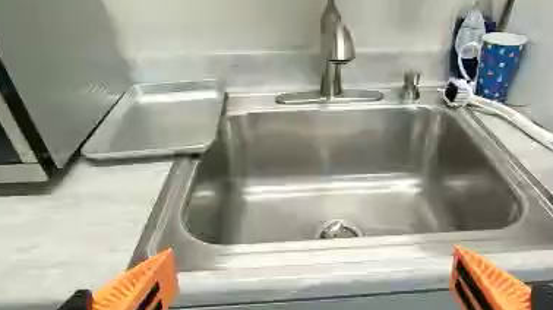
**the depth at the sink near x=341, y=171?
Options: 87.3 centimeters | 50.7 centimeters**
87.3 centimeters

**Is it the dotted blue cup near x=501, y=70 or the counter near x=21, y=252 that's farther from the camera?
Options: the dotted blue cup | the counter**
the dotted blue cup

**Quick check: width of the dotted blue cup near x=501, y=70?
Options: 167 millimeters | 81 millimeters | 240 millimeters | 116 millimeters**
81 millimeters

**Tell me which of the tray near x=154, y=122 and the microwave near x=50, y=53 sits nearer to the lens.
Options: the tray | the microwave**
the microwave

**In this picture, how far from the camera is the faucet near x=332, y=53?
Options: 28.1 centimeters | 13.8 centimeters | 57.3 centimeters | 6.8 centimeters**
57.3 centimeters

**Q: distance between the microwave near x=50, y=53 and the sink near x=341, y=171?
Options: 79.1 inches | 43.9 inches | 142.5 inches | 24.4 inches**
24.4 inches

